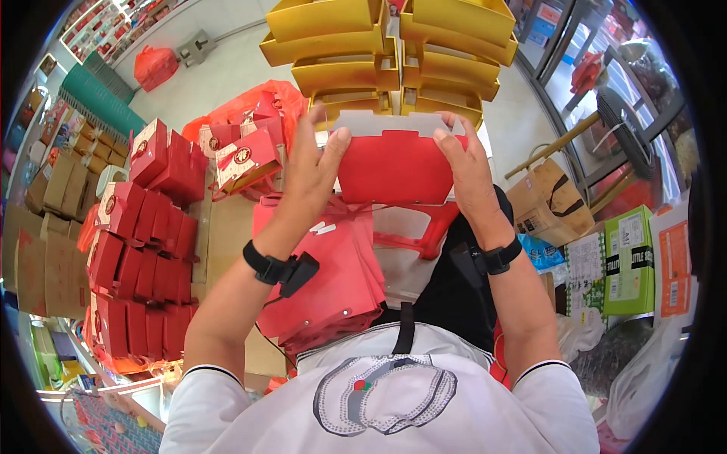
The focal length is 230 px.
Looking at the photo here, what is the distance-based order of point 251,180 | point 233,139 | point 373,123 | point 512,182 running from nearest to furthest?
point 373,123
point 251,180
point 233,139
point 512,182

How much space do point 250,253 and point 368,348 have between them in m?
0.214

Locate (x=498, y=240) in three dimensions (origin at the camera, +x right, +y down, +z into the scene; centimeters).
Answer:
(18.9, 1.9, 25.2)

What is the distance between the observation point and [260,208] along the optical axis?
42.8cm

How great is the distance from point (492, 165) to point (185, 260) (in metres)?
1.245

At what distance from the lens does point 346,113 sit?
0.927 feet

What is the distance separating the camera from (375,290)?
0.395m

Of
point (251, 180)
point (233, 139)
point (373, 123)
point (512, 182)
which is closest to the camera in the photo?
point (373, 123)

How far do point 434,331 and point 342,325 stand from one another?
15.9 cm

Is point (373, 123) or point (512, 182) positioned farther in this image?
point (512, 182)

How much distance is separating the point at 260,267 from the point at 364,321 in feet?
0.715

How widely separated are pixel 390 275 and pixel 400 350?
1.902 ft

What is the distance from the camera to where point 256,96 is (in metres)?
0.804

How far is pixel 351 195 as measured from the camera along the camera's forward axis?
1.285 feet

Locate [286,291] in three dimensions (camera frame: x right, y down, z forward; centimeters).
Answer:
(-9.1, 9.7, 32.1)

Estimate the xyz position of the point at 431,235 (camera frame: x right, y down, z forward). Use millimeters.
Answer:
(233, 30, 629)

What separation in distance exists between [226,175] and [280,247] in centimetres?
40.1

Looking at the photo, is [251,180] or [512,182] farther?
[512,182]

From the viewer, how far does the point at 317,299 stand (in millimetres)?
393

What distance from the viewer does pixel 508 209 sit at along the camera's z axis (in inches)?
18.03

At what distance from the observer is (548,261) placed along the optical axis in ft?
1.817

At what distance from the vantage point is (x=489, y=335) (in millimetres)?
386

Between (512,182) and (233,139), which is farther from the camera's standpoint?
(512,182)
